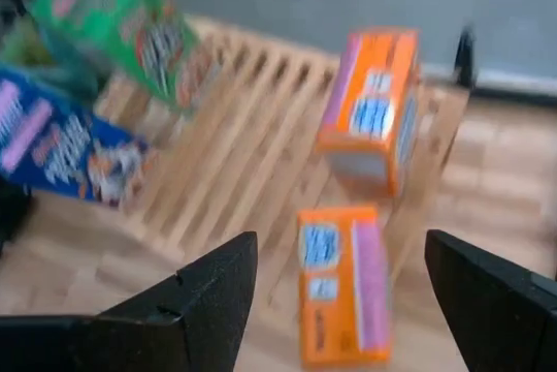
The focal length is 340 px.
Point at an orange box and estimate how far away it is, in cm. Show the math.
Location: (342, 282)
Edges: (299, 288), (387, 285)
Size in pixels = √((387 - 299)² + (288 - 285)²) = 88 px
Real size ≈ 4.1 cm
Distance = focal length · real size / size in pixels = 340 · 4.1 / 88 = 15.8 cm
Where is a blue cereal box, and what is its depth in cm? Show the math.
Location: (54, 148)
Edges: (34, 188), (76, 103)
Size in pixels = √((76 - 34)² + (188 - 103)²) = 95 px
Real size ≈ 7.3 cm
Distance = focal length · real size / size in pixels = 340 · 7.3 / 95 = 26.1 cm
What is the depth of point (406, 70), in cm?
17.9
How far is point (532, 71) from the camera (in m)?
0.457
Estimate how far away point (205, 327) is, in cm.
6.7
